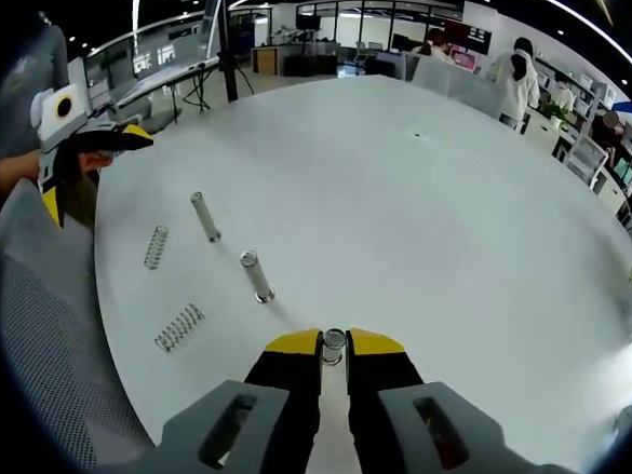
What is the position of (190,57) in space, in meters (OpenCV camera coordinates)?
(-0.305, -0.419, 0.354)

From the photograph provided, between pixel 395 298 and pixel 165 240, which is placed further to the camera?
pixel 165 240

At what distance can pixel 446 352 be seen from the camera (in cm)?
14.8

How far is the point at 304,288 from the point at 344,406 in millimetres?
103

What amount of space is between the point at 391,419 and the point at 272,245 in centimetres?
19.1

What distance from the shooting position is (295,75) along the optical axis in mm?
3832

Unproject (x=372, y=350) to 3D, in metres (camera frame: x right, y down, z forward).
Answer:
(0.023, 0.048, 0.086)

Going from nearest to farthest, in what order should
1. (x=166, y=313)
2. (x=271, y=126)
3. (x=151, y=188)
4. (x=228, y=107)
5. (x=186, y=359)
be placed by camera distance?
(x=186, y=359) < (x=166, y=313) < (x=151, y=188) < (x=271, y=126) < (x=228, y=107)

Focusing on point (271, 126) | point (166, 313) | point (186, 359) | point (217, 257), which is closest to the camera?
point (186, 359)

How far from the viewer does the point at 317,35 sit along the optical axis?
3.474 m

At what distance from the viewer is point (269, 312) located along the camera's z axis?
17.7 cm

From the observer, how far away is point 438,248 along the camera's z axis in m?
0.218

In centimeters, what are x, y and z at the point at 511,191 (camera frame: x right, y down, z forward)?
(35.6, -8.1, 29.9)

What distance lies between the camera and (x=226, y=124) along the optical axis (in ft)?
1.440

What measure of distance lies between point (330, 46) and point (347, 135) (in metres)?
4.963

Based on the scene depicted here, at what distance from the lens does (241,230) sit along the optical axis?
0.769 feet

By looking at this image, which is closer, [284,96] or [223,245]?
[223,245]

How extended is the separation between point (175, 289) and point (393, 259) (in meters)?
0.213

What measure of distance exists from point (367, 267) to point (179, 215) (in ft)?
0.756

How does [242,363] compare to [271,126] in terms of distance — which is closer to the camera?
[242,363]

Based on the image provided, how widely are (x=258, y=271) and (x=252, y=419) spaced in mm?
111

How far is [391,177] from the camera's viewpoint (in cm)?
29.9

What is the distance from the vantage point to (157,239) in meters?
0.224
